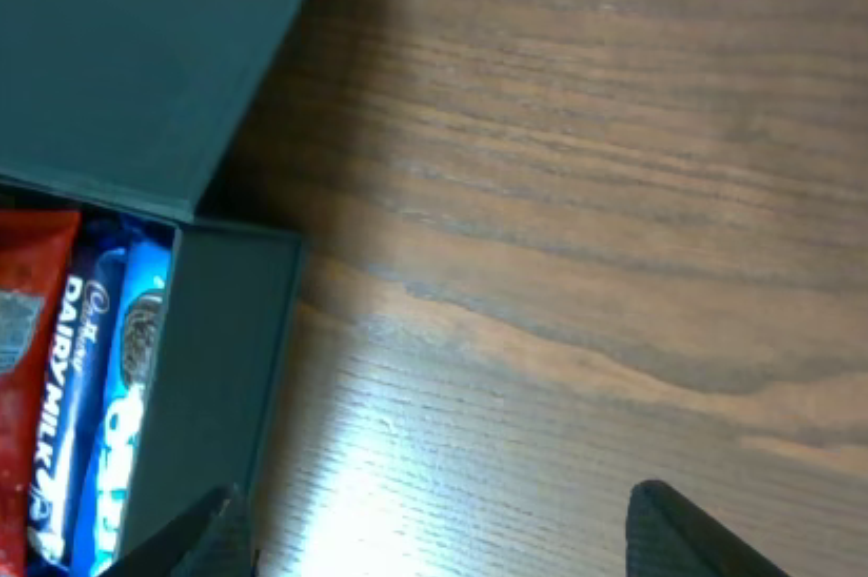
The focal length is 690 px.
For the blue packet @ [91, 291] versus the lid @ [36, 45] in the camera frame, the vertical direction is down.
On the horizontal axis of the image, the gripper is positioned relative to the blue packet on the right.
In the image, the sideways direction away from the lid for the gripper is right.
